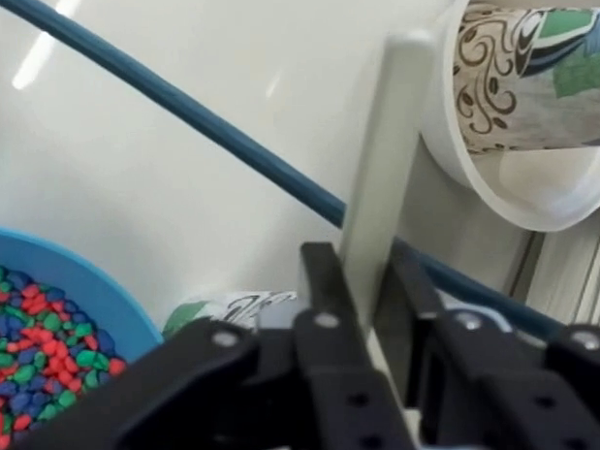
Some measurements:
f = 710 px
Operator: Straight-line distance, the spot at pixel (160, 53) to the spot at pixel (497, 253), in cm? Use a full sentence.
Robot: The direct distance between the spot at pixel (160, 53) and the spot at pixel (497, 253) works out to 24.6 centimetres.
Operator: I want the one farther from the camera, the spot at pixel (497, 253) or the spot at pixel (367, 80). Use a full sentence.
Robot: Of the spot at pixel (497, 253) and the spot at pixel (367, 80), the more remote from the camera is the spot at pixel (497, 253).
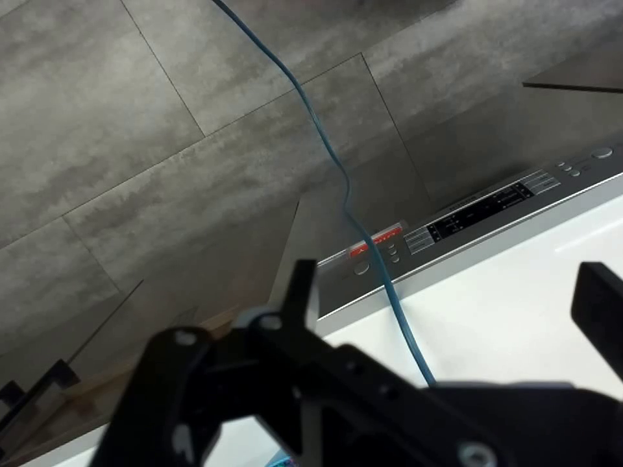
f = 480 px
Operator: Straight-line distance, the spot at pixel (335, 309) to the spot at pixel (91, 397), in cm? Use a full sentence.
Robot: The direct distance between the spot at pixel (335, 309) and the spot at pixel (91, 397) works out to 43.8 centimetres.
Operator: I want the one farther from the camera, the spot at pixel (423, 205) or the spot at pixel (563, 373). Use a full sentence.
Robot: Of the spot at pixel (423, 205) and the spot at pixel (563, 373), the more remote from the camera is the spot at pixel (423, 205).
